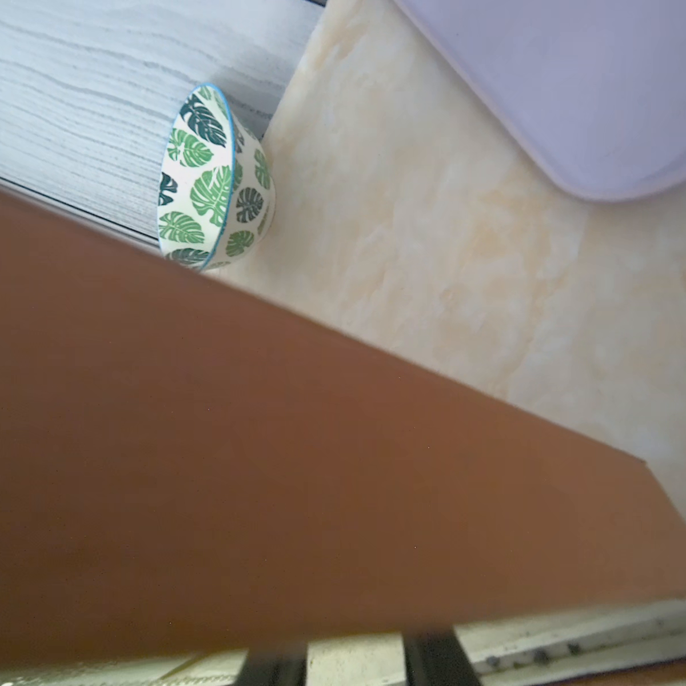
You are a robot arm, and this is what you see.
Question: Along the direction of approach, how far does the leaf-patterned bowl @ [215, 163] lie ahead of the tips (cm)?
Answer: 27 cm

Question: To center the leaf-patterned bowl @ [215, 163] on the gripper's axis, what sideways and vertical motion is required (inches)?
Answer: left: 4 in and up: 3 in

